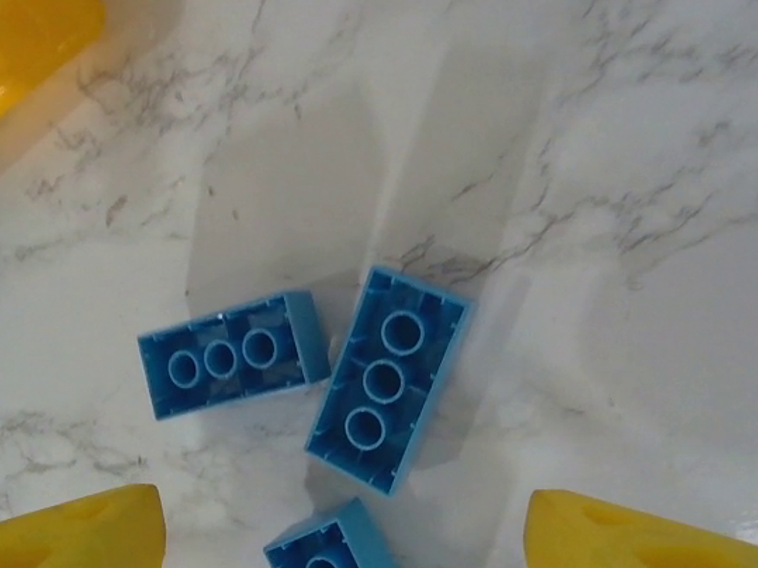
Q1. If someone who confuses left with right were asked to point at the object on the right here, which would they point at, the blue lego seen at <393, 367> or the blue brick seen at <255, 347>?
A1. the blue brick

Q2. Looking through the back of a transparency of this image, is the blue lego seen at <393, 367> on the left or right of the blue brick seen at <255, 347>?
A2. left

